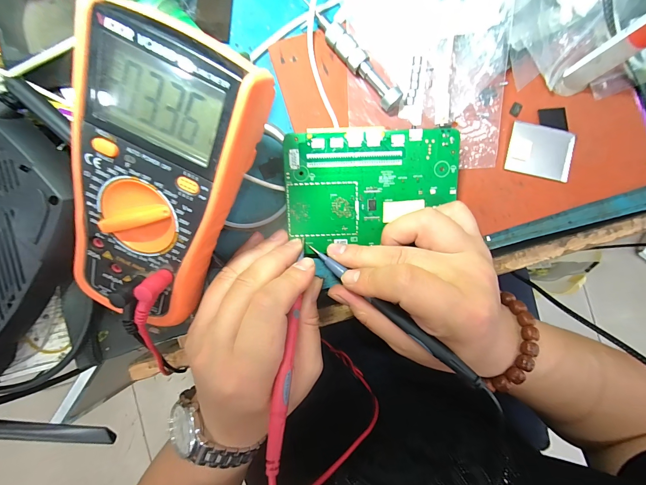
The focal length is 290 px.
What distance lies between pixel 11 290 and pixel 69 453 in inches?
60.77

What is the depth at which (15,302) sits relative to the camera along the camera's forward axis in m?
0.190

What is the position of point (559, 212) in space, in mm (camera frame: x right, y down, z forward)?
(198, -25, 239)

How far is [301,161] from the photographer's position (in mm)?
209

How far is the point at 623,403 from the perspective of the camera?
234 millimetres

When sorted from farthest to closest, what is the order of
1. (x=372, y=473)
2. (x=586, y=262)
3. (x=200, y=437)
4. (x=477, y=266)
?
1. (x=586, y=262)
2. (x=372, y=473)
3. (x=200, y=437)
4. (x=477, y=266)

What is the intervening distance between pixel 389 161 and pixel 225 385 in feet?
0.593

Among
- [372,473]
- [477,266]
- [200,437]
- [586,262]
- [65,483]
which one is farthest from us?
[65,483]

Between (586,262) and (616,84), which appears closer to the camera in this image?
(616,84)

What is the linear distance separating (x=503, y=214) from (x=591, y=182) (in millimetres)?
80

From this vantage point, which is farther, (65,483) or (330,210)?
(65,483)

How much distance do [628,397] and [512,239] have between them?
15.8cm

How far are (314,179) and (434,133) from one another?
0.306 feet

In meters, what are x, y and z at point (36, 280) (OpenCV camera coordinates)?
(-0.193, 0.026, 0.191)

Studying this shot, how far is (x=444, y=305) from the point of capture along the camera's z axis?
155 millimetres

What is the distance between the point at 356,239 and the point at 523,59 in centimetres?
19.8

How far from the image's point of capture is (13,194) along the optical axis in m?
0.183

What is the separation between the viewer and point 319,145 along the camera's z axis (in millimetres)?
207

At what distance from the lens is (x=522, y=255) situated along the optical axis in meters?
0.271

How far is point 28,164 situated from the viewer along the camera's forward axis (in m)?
0.183

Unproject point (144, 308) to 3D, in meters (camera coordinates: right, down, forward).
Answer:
(-0.107, 0.040, 0.171)

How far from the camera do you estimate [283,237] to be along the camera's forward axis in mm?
216

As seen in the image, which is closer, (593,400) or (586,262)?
(593,400)
